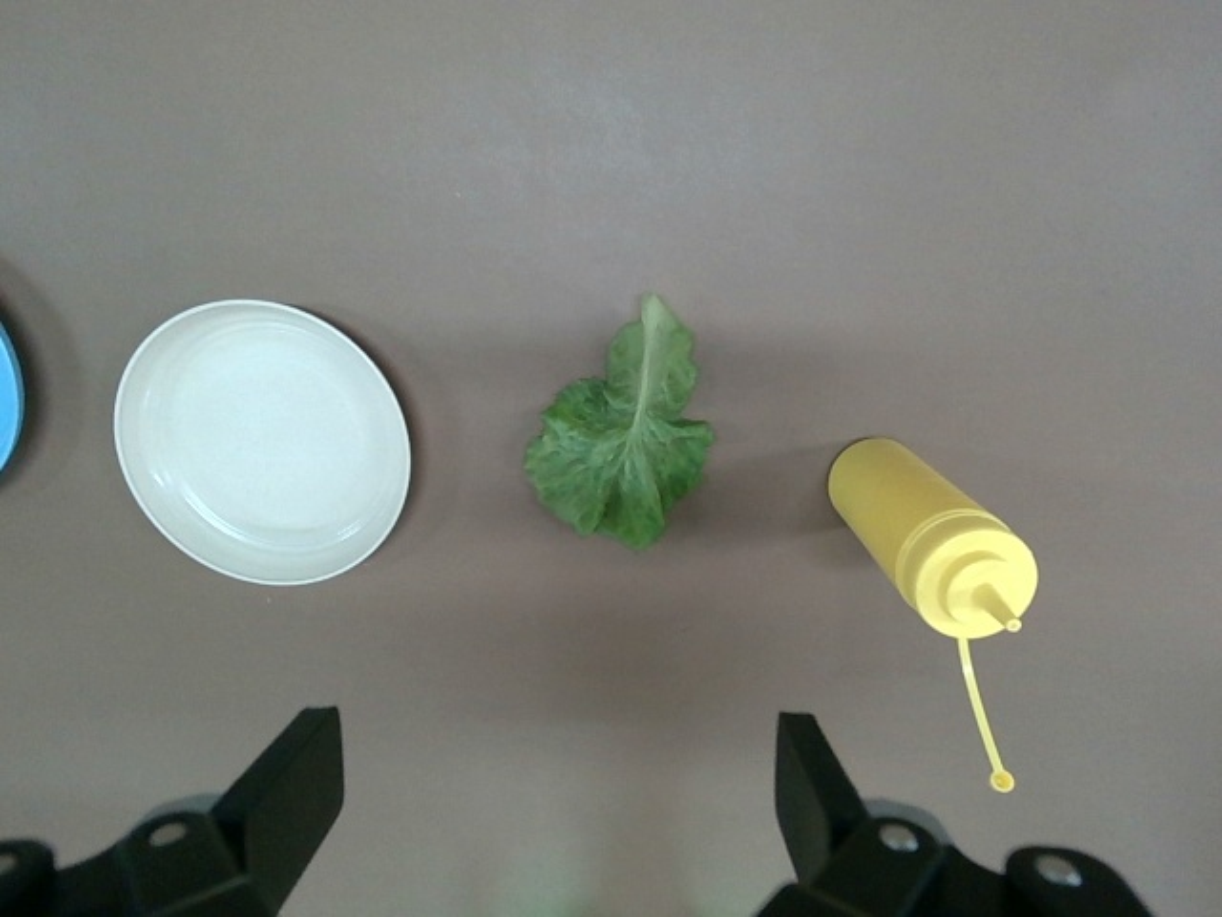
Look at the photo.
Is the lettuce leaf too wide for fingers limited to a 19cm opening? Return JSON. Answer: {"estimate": false}
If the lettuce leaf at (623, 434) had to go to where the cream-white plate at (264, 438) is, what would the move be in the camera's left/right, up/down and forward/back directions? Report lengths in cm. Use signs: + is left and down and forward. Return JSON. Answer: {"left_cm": 24.9, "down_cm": 0.2, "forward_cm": 1.5}
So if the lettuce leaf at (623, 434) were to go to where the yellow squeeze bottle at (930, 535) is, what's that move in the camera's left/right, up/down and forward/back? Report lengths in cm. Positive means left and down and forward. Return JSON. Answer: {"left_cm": -15.2, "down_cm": 5.5, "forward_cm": -12.8}
